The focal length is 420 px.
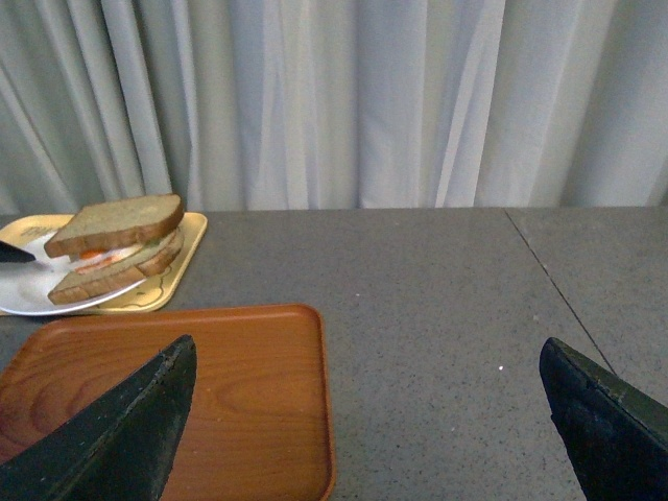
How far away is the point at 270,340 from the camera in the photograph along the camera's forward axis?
0.44 metres

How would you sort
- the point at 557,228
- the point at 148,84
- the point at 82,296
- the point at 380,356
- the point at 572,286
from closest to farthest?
the point at 380,356 < the point at 82,296 < the point at 572,286 < the point at 148,84 < the point at 557,228

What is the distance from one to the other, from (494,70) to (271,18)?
0.29 metres

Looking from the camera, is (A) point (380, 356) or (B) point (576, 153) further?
(B) point (576, 153)

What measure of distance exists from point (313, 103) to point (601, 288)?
450 mm

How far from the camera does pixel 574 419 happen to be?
0.09 m

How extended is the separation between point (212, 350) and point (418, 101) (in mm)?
409

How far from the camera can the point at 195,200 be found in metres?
0.68

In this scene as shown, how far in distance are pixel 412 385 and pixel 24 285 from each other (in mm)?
491

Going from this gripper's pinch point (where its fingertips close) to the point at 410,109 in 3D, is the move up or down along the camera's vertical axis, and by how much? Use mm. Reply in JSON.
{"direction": "up", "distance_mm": 223}

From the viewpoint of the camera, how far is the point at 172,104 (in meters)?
0.60

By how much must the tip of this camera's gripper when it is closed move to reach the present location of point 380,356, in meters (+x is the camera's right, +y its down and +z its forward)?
(0.038, 0.079, 0.317)

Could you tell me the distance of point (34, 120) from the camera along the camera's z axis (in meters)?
0.61

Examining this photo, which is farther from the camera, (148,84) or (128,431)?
(148,84)

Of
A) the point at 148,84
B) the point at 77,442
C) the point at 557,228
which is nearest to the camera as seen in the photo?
the point at 77,442

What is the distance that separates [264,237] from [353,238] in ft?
0.43

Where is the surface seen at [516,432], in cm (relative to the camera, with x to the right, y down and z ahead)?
(15.3, 14.9, 34.6)

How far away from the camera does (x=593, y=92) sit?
606 mm

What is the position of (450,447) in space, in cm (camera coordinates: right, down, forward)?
(9.4, 15.6, 33.6)

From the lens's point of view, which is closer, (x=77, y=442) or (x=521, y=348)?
(x=77, y=442)

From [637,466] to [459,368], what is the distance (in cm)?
34.7

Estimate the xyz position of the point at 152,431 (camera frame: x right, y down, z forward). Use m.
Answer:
(-0.035, 0.034, 0.079)

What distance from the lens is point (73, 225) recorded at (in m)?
0.49

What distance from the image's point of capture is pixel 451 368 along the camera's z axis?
40.3 centimetres

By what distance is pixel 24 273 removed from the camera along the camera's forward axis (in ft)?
1.77

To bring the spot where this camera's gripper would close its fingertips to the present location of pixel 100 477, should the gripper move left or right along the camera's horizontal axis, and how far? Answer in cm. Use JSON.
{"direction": "left", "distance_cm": 4.5}

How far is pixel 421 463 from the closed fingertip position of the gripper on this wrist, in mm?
272
